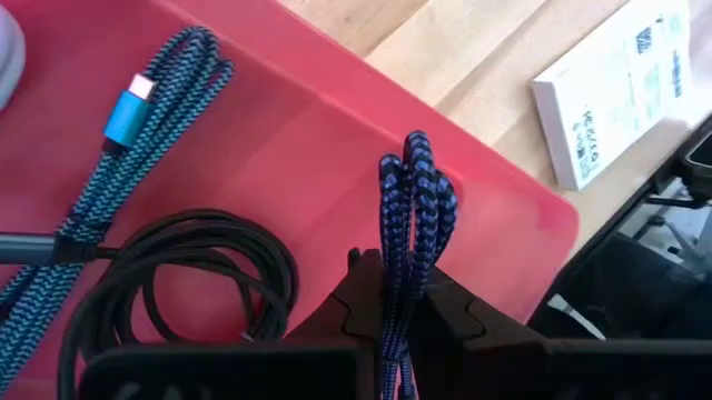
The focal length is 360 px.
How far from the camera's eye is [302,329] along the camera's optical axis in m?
0.062

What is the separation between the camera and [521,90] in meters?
0.209

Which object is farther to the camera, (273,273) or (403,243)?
(273,273)

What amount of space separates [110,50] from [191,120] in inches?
1.42

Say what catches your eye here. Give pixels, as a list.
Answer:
- purple braided cable (409, 211)

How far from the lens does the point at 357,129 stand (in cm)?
17.5

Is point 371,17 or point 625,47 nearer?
point 371,17

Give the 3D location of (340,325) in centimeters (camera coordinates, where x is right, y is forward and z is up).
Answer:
(-0.3, 6.2, -2.1)

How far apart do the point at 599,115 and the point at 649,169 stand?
11.5cm

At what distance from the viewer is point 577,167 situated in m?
0.227

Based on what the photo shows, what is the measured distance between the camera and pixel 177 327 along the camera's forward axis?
0.171m

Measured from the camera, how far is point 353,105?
17.1 cm

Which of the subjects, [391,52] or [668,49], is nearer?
[391,52]

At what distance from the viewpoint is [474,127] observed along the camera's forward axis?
0.670 feet

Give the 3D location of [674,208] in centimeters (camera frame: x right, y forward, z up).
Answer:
(26.5, 29.9, -0.4)

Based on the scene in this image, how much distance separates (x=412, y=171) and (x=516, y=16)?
16.7cm

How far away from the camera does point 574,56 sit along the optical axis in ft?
0.669

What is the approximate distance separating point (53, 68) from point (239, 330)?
13.4 centimetres
